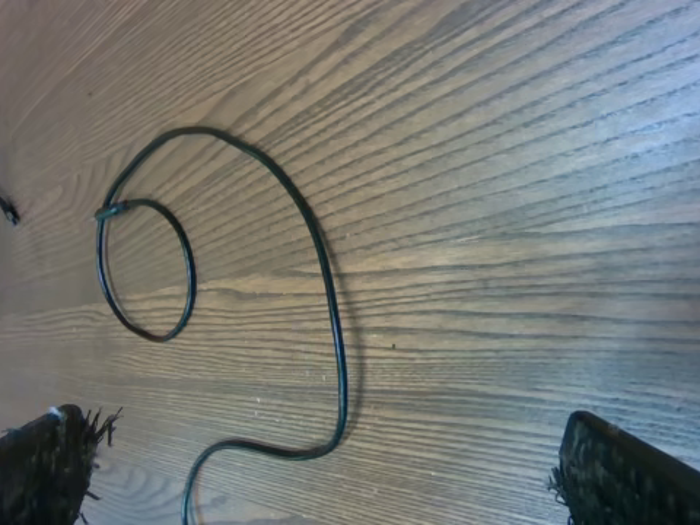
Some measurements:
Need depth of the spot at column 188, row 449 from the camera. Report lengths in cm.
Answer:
about 38.1 cm
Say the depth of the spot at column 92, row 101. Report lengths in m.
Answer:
about 0.401 m
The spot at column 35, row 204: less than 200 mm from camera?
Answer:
no
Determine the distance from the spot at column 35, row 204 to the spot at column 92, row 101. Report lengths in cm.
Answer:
about 16.9 cm
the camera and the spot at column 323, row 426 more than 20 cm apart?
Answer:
yes
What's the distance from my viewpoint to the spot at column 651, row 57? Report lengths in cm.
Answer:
about 17.2 cm
